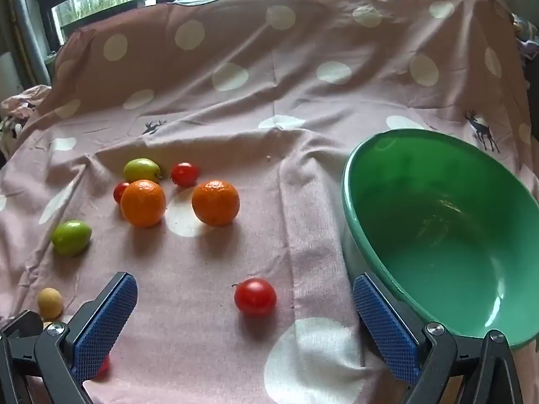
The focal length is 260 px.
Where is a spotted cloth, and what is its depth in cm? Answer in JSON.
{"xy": [258, 88], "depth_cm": 40.9}
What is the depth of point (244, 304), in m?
0.163
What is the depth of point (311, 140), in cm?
26.8
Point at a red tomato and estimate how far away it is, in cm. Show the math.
Location: (253, 296)
Endpoints: (234, 296), (276, 296)
Size in the image = 276 - 234 = 42 px
Actual size: about 2.8 cm
Depth = focal length * actual size / size in the image = 260 * 2.8 / 42 = 17.3 cm
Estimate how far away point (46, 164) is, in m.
0.343
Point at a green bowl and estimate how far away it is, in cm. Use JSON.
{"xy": [456, 237], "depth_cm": 19.1}
